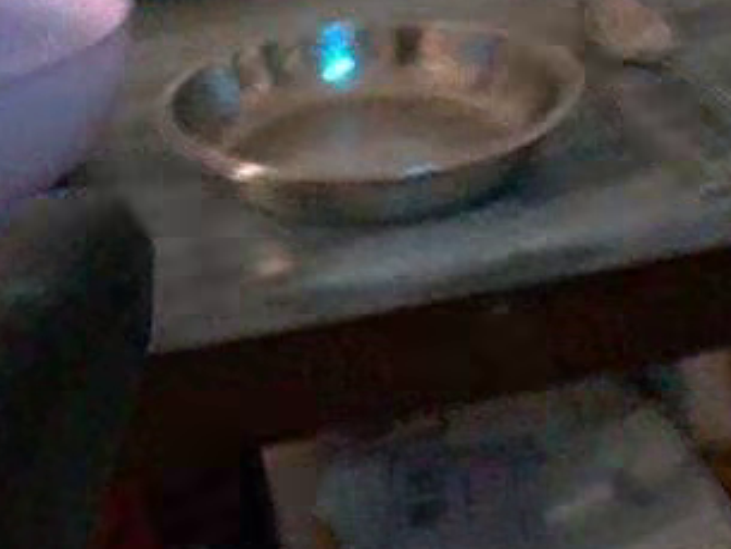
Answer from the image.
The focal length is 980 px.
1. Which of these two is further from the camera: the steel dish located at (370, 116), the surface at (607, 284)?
the steel dish located at (370, 116)
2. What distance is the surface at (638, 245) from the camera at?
roughly 13.1 in
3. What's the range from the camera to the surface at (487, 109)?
roughly 15.4 in
